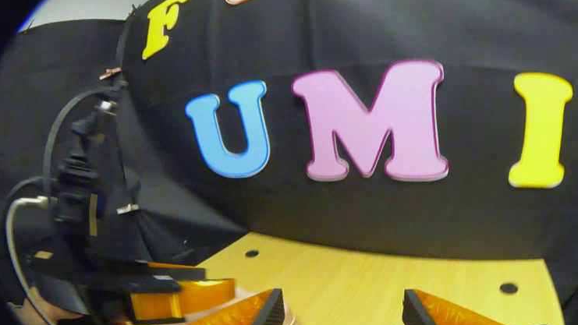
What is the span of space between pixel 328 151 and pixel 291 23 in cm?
42.6

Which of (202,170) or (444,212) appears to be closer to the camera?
(444,212)

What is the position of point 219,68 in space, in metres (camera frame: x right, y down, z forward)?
(-0.240, -0.353, 0.756)

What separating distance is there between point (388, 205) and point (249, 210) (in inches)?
20.70

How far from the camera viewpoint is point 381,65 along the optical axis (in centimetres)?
51.7

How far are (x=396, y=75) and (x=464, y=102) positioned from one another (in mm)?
170

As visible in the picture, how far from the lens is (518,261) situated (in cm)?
44.3

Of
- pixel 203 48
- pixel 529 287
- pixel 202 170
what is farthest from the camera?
pixel 202 170

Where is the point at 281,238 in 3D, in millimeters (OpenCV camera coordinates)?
(-39, 349, 973)

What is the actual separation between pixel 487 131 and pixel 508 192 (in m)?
0.18

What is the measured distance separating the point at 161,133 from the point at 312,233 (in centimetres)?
79.9

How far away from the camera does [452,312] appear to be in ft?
0.26

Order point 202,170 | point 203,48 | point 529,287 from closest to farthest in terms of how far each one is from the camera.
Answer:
point 529,287, point 203,48, point 202,170

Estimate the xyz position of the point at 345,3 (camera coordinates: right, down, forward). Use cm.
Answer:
(11.8, -47.2, 51.2)

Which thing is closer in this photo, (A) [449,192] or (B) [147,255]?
(A) [449,192]

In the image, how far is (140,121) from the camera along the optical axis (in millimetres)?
1040

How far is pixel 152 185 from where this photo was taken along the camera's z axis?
101.9cm

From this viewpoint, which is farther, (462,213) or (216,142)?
(216,142)

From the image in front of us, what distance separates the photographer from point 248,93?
0.72 meters

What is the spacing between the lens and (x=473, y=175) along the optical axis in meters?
0.47

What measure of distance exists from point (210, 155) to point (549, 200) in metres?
1.07

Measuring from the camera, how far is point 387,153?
56.5 centimetres

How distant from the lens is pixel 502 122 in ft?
1.31
